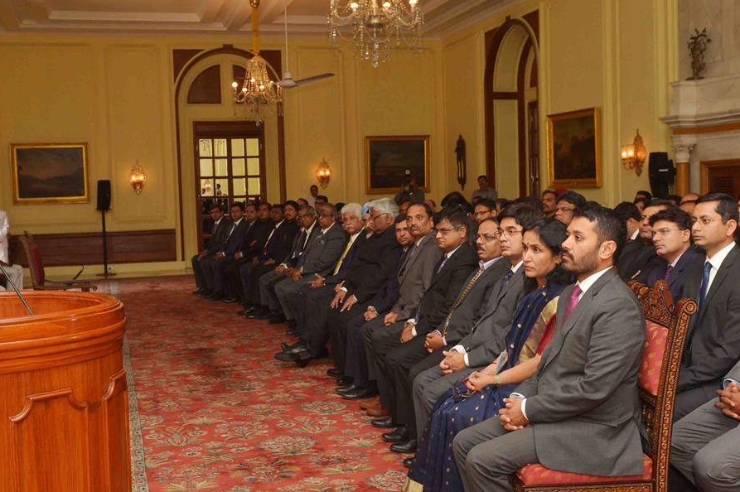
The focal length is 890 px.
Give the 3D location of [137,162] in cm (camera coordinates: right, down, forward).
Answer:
(-461, -165, 1746)

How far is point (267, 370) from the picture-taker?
26.3 feet

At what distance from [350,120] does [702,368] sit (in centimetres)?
1451

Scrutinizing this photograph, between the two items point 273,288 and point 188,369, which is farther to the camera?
point 273,288

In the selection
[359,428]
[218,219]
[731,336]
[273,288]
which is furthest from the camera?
[218,219]

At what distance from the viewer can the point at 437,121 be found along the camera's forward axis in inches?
734

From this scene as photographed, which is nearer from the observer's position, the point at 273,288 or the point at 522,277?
the point at 522,277

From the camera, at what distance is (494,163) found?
16.5m

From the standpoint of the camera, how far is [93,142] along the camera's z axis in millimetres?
17231

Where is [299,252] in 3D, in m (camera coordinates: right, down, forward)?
(-0.87, 0.08, 10.98)

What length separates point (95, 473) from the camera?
8.08 ft

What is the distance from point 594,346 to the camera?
11.4ft

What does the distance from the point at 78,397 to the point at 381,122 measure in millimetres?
16391

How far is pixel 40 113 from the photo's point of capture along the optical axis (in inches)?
666

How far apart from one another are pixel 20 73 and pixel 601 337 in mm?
15774

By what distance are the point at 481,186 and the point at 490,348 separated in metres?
10.9

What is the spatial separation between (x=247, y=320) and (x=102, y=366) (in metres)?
8.51

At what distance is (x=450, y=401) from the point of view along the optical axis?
14.0ft

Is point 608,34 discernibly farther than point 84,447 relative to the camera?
Yes

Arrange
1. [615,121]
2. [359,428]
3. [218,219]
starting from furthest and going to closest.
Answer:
[218,219]
[615,121]
[359,428]

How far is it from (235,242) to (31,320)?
428 inches

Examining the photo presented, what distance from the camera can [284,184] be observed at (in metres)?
18.2

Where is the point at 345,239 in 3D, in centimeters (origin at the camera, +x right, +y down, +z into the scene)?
(-26, -7, 944)
